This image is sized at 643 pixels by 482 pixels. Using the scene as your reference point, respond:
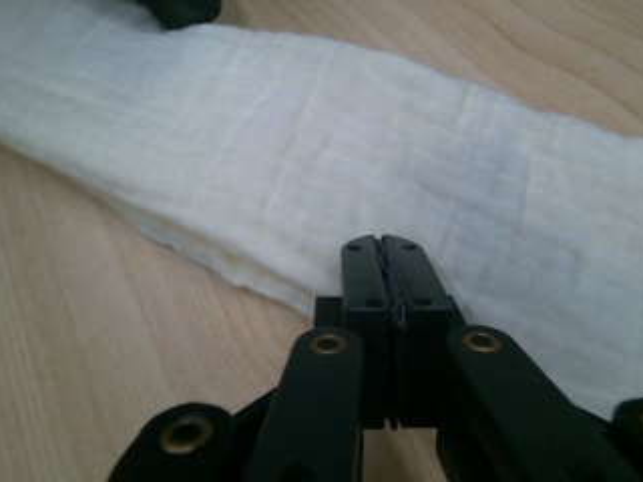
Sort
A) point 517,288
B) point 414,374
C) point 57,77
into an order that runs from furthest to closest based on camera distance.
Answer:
1. point 57,77
2. point 517,288
3. point 414,374

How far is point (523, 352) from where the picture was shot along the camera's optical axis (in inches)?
2.57

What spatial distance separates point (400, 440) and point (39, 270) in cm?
11.8

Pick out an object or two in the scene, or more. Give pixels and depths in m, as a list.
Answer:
- cloth (418, 151): 0.132 m

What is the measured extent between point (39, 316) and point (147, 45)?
0.331 feet

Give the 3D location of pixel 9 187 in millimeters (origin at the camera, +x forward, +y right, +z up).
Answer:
(153, -106, 18)

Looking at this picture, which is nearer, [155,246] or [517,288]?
[517,288]

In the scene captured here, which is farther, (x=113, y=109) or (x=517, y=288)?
(x=113, y=109)

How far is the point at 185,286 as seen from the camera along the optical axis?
127 mm

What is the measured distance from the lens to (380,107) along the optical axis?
0.463 ft

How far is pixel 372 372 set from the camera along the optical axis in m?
0.07

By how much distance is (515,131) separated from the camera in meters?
0.13

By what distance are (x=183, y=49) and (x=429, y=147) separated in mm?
95

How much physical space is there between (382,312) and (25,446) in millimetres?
105

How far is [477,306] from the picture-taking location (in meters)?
0.11

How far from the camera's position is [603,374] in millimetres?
95

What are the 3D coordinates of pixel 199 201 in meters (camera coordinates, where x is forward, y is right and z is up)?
(0.133, -0.036, 0.012)

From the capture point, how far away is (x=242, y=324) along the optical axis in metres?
0.12
